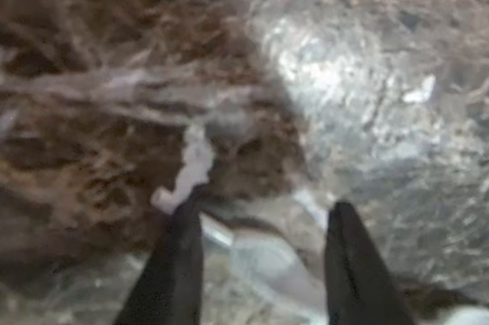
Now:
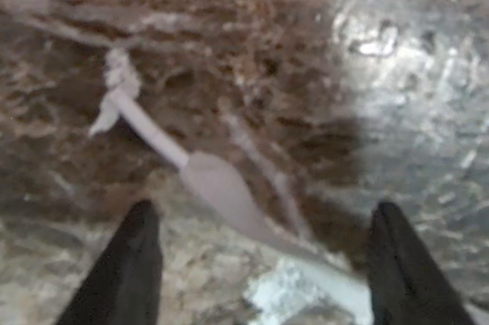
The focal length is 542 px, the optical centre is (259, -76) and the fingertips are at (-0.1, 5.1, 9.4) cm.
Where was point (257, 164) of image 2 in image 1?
[313, 215]
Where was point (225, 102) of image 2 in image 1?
[289, 162]
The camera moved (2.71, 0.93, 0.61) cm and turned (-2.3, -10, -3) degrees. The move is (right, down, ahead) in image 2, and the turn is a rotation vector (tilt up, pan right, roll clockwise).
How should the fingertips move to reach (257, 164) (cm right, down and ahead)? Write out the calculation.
Match in image 1: (313, 215)
Lens distortion: small
Corrected for the turn = (313, 215) rotated by (2.3, 10, 3) degrees = (394, 201)
Parallax in x = 394 - 257 = 137 px
Pixels from centre = 394 - 259 = 135 px
Depth = (focal length · move right - pixels from centre · move ahead) / parallax = (542 · 2.71 - 135 · 0.61) / 137 = (1468.82 - 82.35) / 137 = 1386.47 / 137 = 10.1 cm
Right of the camera ≈ 0.0 cm
Down from the camera ≈ 4.2 cm
Offset = (right, down, depth) - fingertips = (0.0, 4.2, 10.1) - (-0.1, 5.1, 9.4) = (0.1, -0.9, 0.7) cm
Would closing now pinch that exact spot? maybe
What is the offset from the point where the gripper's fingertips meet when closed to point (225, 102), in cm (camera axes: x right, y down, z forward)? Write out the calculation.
Match in image 1: (289, 162)
Lens distortion: small
Corrected for the turn = (289, 162) rotated by (2.3, 10, 3) degrees = (372, 145)
Parallax in x = 372 - 225 = 147 px
Pixels from centre = 372 - 259 = 113 px
Depth = (focal length · move right - pixels from centre · move ahead) / parallax = (542 · 2.71 - 113 · 0.61) / 147 = (1468.82 - 68.93) / 147 = 1399.89 / 147 = 9.5 cm
Right of the camera ≈ -0.6 cm
Down from the camera ≈ 2.9 cm
Offset = (right, down, depth) - fingertips = (-0.6, 2.9, 9.5) - (-0.1, 5.1, 9.4) = (-0.5, -2.2, 0.1) cm
Would closing now pinch that exact spot? no
